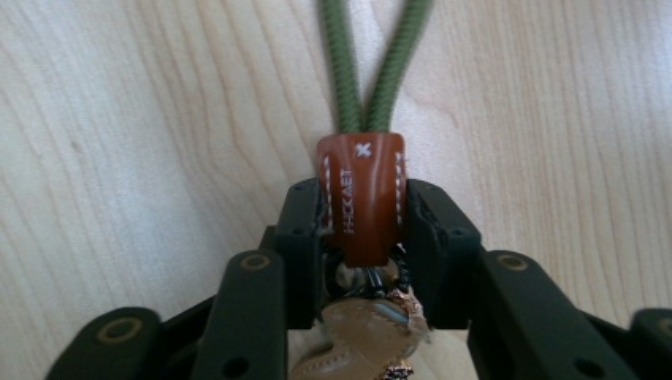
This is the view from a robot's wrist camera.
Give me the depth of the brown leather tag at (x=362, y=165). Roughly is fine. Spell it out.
Eight centimetres
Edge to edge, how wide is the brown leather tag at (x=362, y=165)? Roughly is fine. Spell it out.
Two centimetres
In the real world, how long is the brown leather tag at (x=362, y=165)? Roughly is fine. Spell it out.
Three centimetres
